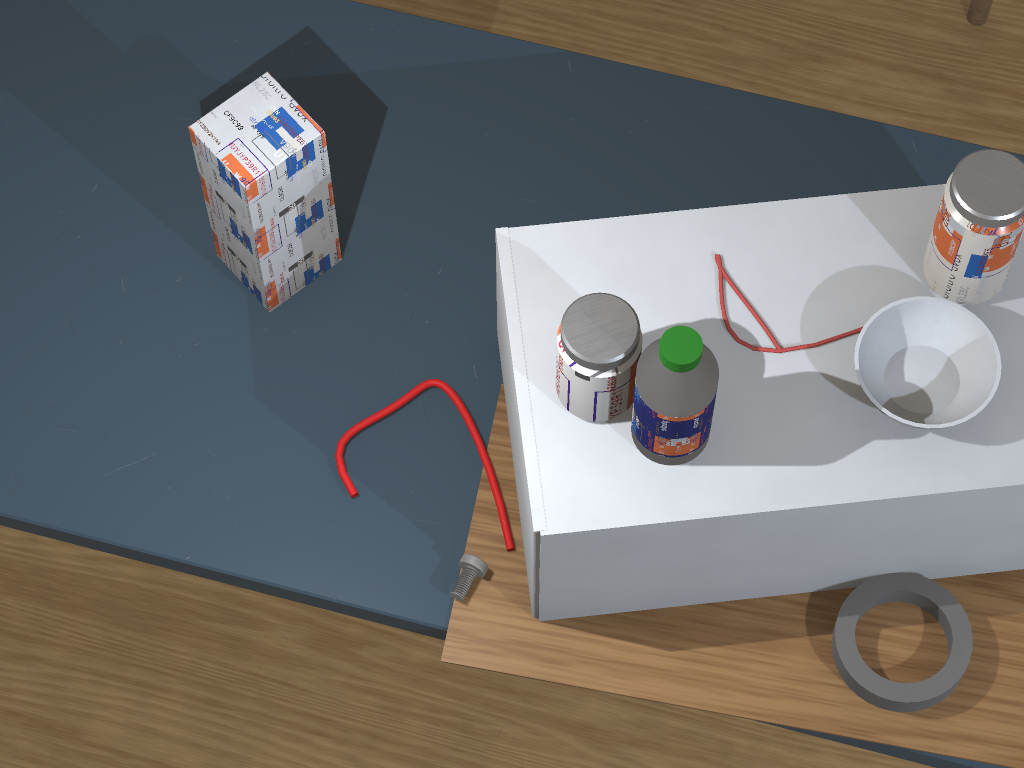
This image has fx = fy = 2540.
1. The point at column 231, row 57 is how far from the camera in feet? Answer in JSON.
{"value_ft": 7.3}
2. What's the distance to the point at column 522, row 181 from the camera position in feet? Answer in JSON.
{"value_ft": 7.2}
3. Estimate depth: the bowl @ column 927, row 362. [feet] Answer in JSON.
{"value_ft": 6.2}
4. So how far away from us is the bolt @ column 468, row 575 in this picture in feet? Answer in JSON.
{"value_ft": 6.6}
5. Estimate the real-world distance between the point at column 82, row 78 and the bolt @ column 468, row 575. [feet] Answer in JSON.
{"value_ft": 1.9}
